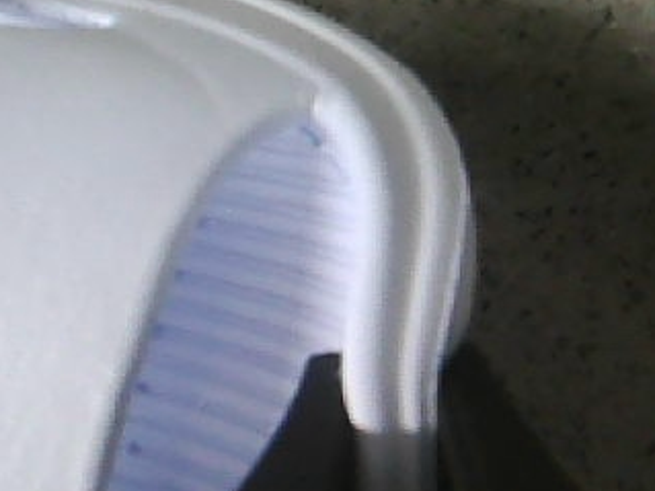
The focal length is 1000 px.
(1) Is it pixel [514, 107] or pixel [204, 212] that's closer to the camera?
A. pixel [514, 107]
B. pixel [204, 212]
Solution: B
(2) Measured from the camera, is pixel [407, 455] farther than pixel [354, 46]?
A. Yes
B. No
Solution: B
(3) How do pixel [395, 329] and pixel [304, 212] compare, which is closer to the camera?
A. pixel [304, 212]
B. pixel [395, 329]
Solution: B
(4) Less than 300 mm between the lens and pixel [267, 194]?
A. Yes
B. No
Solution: A
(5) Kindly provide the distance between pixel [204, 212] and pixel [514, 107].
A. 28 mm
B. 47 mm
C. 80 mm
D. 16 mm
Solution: C
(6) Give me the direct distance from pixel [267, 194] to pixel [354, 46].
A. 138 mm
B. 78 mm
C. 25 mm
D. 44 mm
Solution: C
